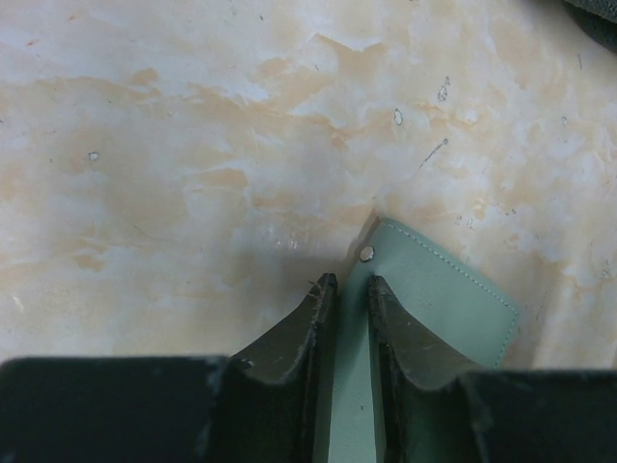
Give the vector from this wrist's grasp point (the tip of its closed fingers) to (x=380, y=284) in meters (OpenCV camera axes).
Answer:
(0.008, -0.002, -0.016)

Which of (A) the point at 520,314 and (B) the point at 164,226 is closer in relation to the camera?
(B) the point at 164,226

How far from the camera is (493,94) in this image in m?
0.174

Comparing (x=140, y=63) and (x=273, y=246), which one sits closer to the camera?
(x=140, y=63)

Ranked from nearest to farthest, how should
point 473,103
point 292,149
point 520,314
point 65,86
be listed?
point 65,86
point 292,149
point 473,103
point 520,314

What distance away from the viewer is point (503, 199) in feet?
0.606

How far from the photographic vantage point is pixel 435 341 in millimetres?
86

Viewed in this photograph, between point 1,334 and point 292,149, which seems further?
point 292,149

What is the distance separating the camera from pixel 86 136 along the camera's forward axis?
0.119m

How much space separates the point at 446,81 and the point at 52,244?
147 millimetres

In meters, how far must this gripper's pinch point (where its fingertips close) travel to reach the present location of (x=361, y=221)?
0.025

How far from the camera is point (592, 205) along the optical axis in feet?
0.697

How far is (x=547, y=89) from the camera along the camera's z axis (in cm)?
18.7

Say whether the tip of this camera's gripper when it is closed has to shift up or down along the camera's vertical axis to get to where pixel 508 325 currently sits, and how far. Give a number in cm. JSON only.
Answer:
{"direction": "down", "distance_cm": 2.3}

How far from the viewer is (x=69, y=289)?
0.400 ft

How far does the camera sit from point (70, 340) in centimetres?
12.4

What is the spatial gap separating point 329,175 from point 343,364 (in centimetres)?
6.8

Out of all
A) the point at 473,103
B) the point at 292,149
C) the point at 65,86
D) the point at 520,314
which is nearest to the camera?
the point at 65,86

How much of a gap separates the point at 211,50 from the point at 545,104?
15.4cm

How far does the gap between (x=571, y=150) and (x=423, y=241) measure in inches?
4.30

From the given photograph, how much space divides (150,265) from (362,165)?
7.9 centimetres

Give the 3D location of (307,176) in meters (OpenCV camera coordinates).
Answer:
(0.000, -0.019, 0.145)

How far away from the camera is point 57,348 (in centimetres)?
12.3

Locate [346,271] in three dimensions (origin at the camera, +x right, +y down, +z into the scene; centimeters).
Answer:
(1.5, 1.5, 15.6)

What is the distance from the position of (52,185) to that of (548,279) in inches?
8.44

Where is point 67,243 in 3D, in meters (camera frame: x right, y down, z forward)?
(-0.065, 0.003, 0.121)

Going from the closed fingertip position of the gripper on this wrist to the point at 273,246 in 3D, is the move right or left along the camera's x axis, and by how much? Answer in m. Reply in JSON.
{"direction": "left", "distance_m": 0.027}
